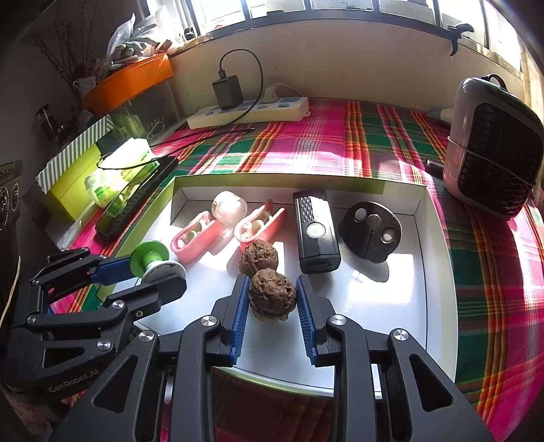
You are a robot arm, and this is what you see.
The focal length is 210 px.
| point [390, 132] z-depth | 0.262 m |
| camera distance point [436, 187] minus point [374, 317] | 0.057 m |
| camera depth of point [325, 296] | 0.131 m |
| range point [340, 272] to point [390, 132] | 0.257 m |
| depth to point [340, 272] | 0.140 m |
